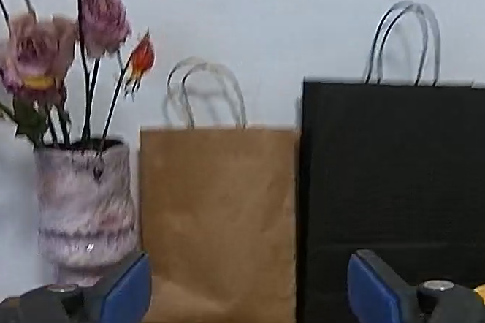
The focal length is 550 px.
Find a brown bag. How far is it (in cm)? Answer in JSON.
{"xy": [215, 189], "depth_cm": 69.6}
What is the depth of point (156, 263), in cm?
70.9
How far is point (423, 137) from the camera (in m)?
0.65
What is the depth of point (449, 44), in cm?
74.1
